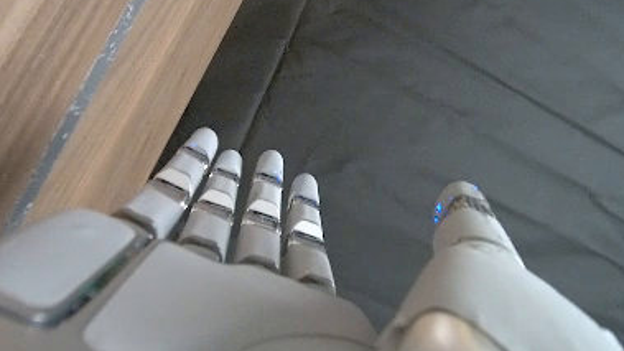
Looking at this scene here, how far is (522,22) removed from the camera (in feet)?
2.069

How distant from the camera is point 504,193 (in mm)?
609

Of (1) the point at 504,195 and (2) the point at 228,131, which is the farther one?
(1) the point at 504,195

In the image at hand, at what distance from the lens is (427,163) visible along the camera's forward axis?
58.2 cm

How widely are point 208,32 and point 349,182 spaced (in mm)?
275

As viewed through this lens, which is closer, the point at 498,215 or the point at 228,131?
the point at 228,131

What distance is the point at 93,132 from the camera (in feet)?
0.864

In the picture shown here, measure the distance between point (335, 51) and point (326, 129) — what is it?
11.2cm

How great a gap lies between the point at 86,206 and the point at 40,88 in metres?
0.166

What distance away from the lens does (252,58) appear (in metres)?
0.542

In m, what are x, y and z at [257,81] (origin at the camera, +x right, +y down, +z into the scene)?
(-0.081, -0.128, 0.540)

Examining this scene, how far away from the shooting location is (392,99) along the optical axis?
0.575m

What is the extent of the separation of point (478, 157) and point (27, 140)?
586mm

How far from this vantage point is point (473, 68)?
606mm

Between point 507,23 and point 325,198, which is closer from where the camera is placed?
point 325,198

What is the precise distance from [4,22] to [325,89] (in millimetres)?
443

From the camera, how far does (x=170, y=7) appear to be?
294mm

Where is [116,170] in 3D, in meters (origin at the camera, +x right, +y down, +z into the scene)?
(-0.191, -0.004, 0.348)

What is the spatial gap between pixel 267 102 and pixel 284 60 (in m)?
0.067

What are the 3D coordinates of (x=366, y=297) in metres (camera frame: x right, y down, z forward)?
(0.081, 0.170, 0.555)

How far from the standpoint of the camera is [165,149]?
1.656ft
